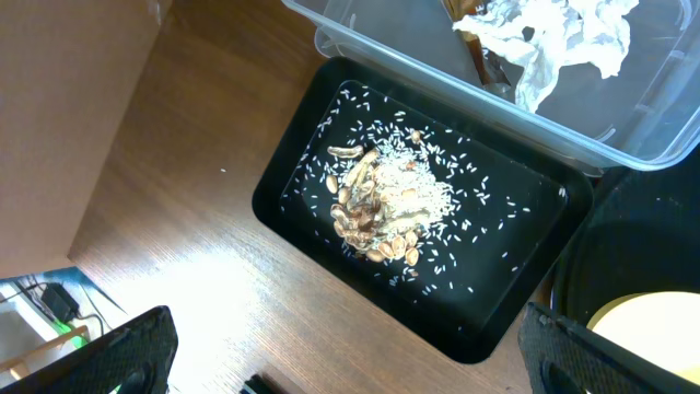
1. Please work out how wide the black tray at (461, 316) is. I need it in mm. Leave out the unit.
201
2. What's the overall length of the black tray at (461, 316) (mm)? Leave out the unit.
282
